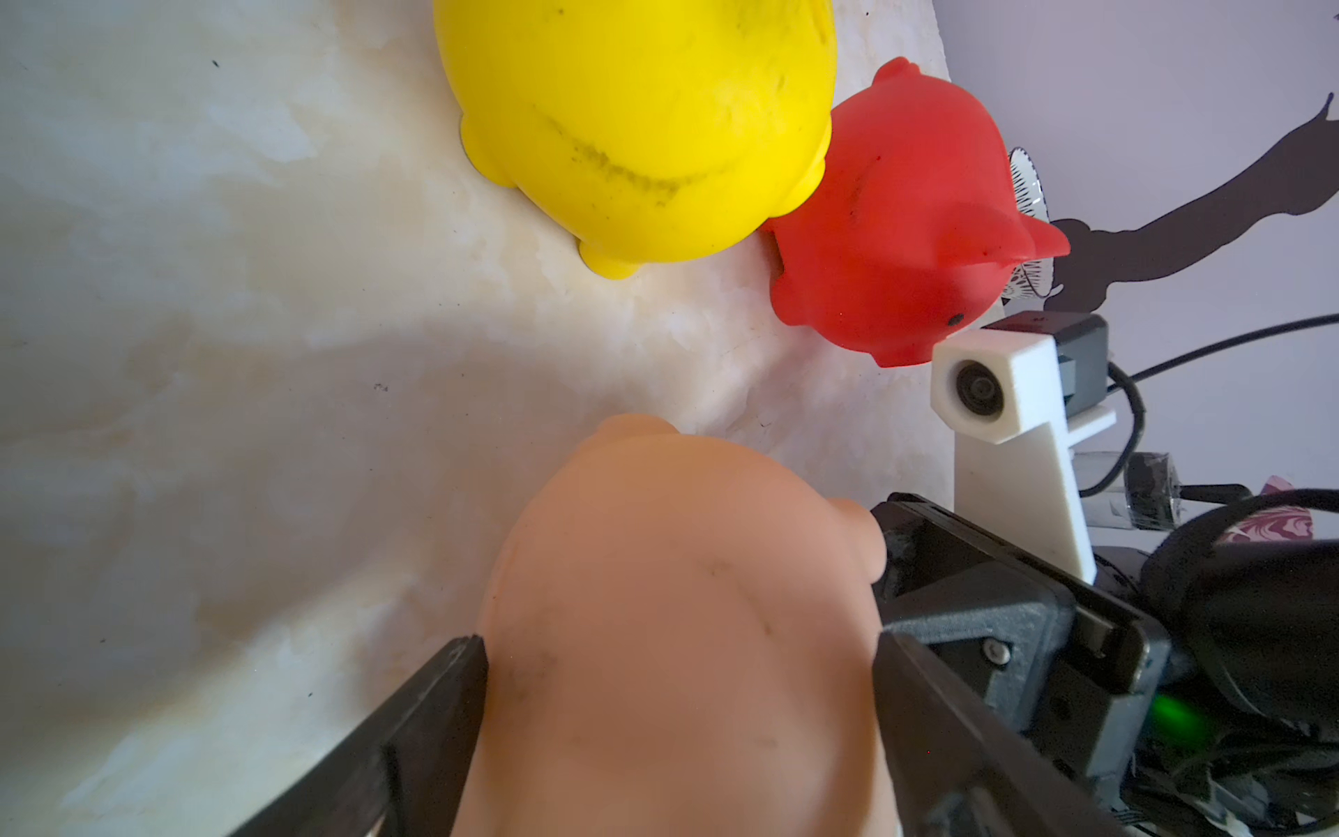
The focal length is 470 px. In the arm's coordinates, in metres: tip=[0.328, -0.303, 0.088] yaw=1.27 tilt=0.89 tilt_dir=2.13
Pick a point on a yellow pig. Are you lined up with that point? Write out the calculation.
Yellow pig: pixel (638, 122)
Spot straight below the gripper: (674, 666)
Offset right in the picture ≈ -0.008 m
Offset up in the picture ≈ 0.112 m
Picture right, in the arm's axes = (cos(yaw), sin(yaw)) = (cos(1.27), sin(1.27)) = (0.296, 0.955)
Picture up, in the arm's axes = (-sin(yaw), cos(yaw)) = (-0.955, 0.296)
Move = offset right * picture right + offset up * picture up = -0.008 * (0.296, 0.955) + 0.112 * (-0.955, 0.296) = (-0.109, 0.026) m
New position = tip + move = (0.328, -0.303) + (-0.109, 0.026) = (0.219, -0.277) m
Length of the move = sqrt((-0.109)^2 + 0.026^2) = 0.112 m
Lined up (within 0.02 m)? 0.112 >= 0.02, so no
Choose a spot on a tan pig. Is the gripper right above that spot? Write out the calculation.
Tan pig: pixel (674, 579)
Spot straight below the gripper: (674, 666)
Offset right in the picture ≈ -0.004 m
Offset up in the picture ≈ 0.017 m
Picture right, in the arm's axes = (cos(yaw), sin(yaw)) = (cos(1.27), sin(1.27)) = (0.296, 0.955)
Picture up, in the arm's axes = (-sin(yaw), cos(yaw)) = (-0.955, 0.296)
Move = offset right * picture right + offset up * picture up = -0.004 * (0.296, 0.955) + 0.017 * (-0.955, 0.296) = (-0.017, 0.001) m
New position = tip + move = (0.328, -0.303) + (-0.017, 0.001) = (0.311, -0.302) m
Length of the move = sqrt((-0.017)^2 + 0.001^2) = 0.017 m
Lined up (within 0.02 m)? 0.017 < 0.02, so yes
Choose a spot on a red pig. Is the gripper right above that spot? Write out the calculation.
Red pig: pixel (892, 216)
Spot straight below the gripper: (674, 666)
Offset right in the picture ≈ 0.114 m
Offset up in the picture ≈ 0.132 m
Picture right, in the arm's axes = (cos(yaw), sin(yaw)) = (cos(1.27), sin(1.27)) = (0.296, 0.955)
Picture up, in the arm's axes = (-sin(yaw), cos(yaw)) = (-0.955, 0.296)
Move = offset right * picture right + offset up * picture up = 0.114 * (0.296, 0.955) + 0.132 * (-0.955, 0.296) = (-0.092, 0.148) m
New position = tip + move = (0.328, -0.303) + (-0.092, 0.148) = (0.236, -0.155) m
Length of the move = sqrt((-0.092)^2 + 0.148^2) = 0.174 m
Lined up (within 0.02 m)? 0.174 >= 0.02, so no
